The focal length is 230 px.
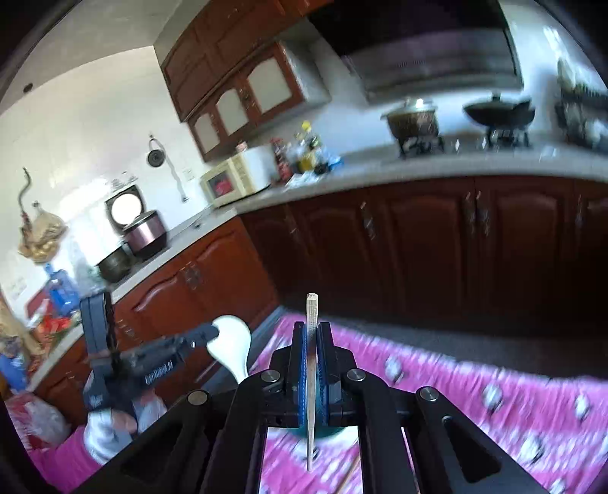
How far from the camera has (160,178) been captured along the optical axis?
137.0 centimetres

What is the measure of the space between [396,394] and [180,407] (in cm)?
7.3

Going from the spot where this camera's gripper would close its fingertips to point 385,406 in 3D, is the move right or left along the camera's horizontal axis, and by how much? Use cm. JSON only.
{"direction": "right", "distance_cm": 2.4}

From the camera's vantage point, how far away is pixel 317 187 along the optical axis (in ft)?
2.992

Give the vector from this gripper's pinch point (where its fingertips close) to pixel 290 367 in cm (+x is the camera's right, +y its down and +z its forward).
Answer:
(-0.7, 0.0, -4.7)

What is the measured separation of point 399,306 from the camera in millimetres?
1050

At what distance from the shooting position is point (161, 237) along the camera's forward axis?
1057 mm

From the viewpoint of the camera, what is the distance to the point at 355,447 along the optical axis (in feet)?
0.995

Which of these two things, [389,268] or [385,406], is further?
[389,268]

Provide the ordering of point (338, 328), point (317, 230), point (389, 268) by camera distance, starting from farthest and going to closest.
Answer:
point (317, 230) → point (389, 268) → point (338, 328)

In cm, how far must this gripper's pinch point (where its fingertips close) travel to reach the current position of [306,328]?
1.1

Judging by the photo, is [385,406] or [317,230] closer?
[385,406]

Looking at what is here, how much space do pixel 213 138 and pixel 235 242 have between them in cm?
85.8

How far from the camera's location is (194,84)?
3.703 ft

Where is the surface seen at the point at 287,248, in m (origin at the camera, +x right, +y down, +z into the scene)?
(-0.103, -0.116, 1.253)

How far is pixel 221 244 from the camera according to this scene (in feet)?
4.081

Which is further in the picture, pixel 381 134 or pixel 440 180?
pixel 381 134

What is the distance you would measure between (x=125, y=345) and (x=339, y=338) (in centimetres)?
101.2

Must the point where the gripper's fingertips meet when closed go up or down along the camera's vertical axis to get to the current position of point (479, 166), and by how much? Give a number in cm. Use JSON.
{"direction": "up", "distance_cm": 34.8}

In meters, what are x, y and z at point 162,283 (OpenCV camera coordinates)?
(-0.702, 0.063, 0.989)

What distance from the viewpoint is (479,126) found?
761mm

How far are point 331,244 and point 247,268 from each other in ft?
1.902

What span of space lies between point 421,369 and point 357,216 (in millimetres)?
681

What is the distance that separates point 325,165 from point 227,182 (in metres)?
0.751

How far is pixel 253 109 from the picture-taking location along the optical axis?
1.123 m

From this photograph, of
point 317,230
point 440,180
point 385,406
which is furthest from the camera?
point 317,230

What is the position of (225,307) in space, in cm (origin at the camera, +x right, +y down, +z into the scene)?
(-46.1, 21.4, 128.2)
